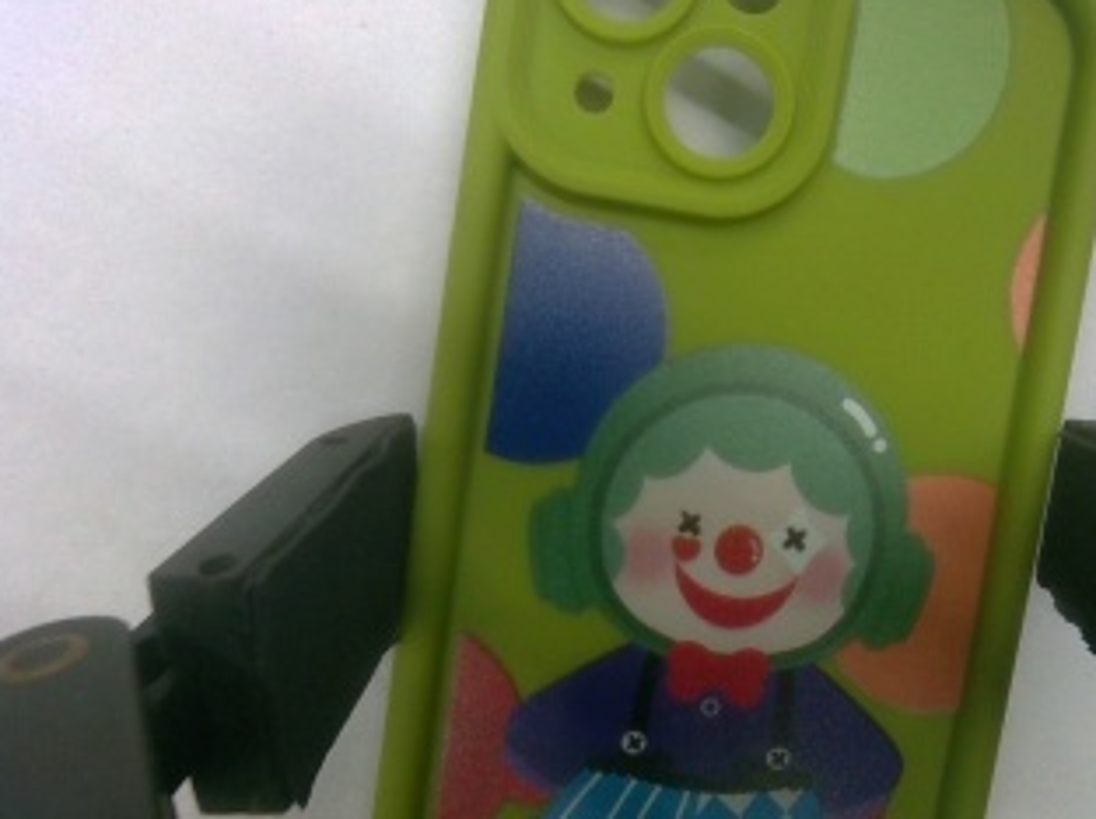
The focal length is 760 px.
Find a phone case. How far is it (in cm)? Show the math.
Location: (782, 180)
Endpoints: (440, 352), (1053, 443)
Size in the image = √((1053 - 440)² + (443 - 352)²) = 620 px
Actual size ≈ 7.5 cm
Distance = focal length · actual size / size in the image = 760 · 7.5 / 620 = 9.2 cm
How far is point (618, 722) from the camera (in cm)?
9.3
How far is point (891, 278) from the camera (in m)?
0.092
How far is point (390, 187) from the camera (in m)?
0.099
